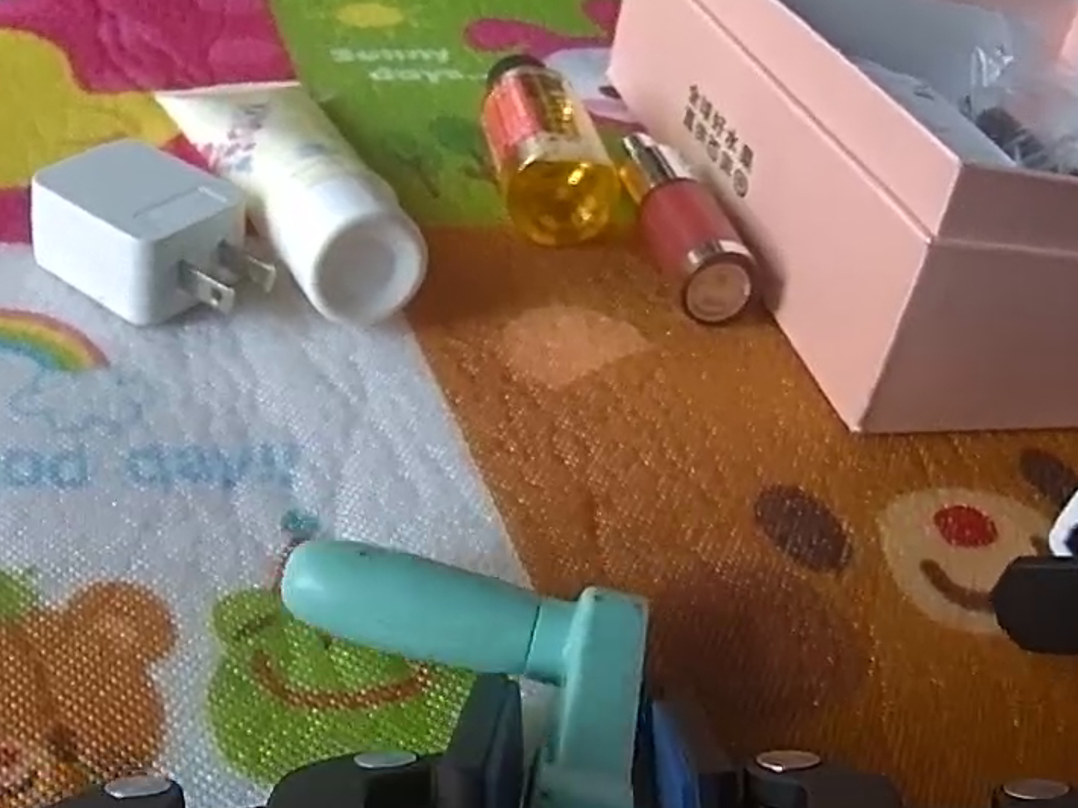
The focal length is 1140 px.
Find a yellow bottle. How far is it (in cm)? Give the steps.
Location: (559, 186)
Edges: (493, 167), (597, 134)
Span in the image = √((597 - 493)² + (167 - 134)²) = 109 px
Physical span ≈ 2.8 cm
Distance = focal length · physical span / span in the image = 1140 · 2.8 / 109 = 29.3 cm
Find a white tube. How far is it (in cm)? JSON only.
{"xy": [331, 219], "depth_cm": 22.6}
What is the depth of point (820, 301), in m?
0.259
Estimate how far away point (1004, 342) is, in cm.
24.2
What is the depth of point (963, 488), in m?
0.243
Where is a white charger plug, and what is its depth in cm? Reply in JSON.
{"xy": [137, 227], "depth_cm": 22.0}
